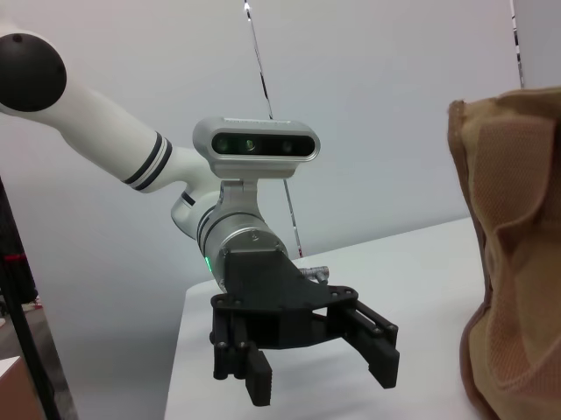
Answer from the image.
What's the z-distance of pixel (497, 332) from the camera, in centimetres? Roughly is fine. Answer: Its depth is about 29 cm.
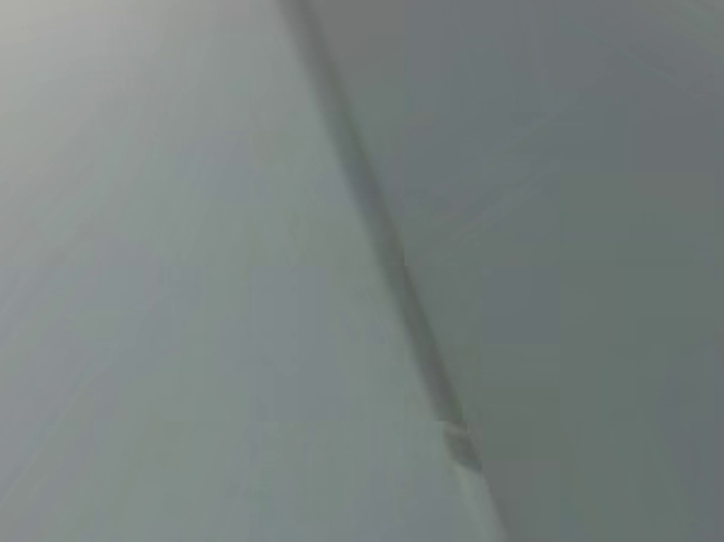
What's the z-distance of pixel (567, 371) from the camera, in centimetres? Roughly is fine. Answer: Its depth is about 87 cm.
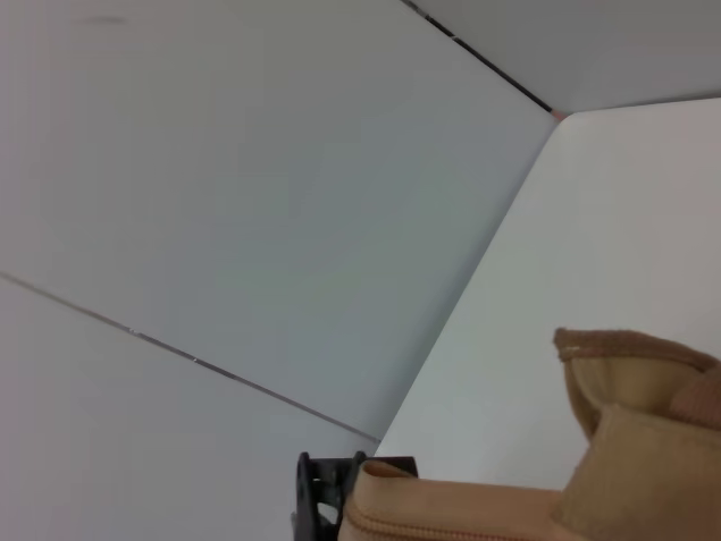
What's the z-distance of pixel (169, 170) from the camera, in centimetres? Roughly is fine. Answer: Its depth is about 64 cm.
